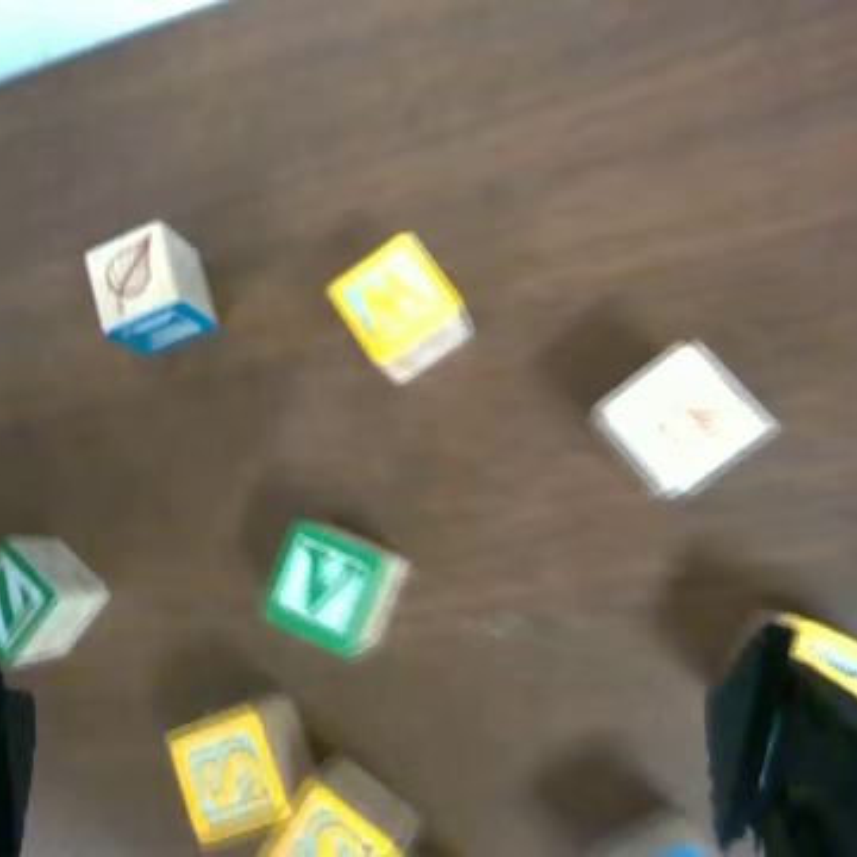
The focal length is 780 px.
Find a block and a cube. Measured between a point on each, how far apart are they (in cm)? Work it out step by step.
Block: pixel (393, 296), depth ≈ 22.8 cm
Cube: pixel (155, 305), depth ≈ 25.0 cm
Gap in the image plane ≈ 7.5 cm
Depth gap = 25.0 - 22.8 = 2.2 cm
Distance = √(gap in the image plane² + depth gap²) = √(7.5² + 2.2²) = 7.8 cm
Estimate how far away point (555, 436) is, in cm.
24.1
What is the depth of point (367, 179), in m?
0.271
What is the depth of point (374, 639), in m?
0.246
